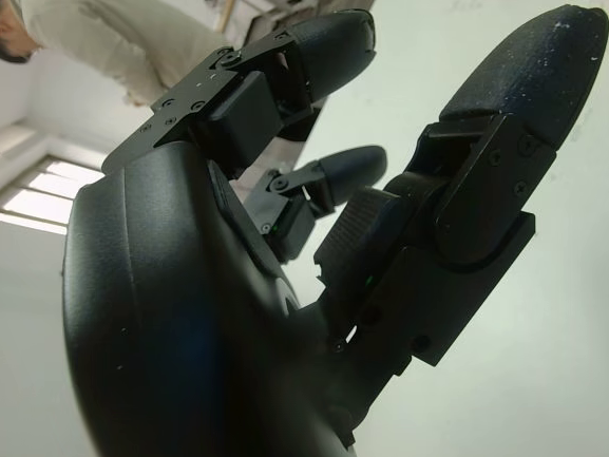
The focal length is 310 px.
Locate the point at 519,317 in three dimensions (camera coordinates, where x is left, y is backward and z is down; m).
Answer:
(-0.110, -0.160, 0.045)

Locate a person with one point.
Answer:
[73,24]

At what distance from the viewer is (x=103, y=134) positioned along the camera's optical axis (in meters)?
2.99

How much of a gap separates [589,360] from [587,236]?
0.180 feet

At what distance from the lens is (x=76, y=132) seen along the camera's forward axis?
295.1 centimetres

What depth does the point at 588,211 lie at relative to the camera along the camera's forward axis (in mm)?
146

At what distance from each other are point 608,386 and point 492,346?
0.05m

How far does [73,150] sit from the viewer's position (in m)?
3.05

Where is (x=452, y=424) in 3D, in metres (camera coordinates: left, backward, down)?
(-0.082, -0.174, 0.109)

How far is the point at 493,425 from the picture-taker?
6.17 inches

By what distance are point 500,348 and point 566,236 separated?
0.214ft

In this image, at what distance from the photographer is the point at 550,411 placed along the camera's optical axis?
0.457ft

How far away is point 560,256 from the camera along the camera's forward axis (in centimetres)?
15.1

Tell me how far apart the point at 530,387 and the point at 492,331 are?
3.0cm

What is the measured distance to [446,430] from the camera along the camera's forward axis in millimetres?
176
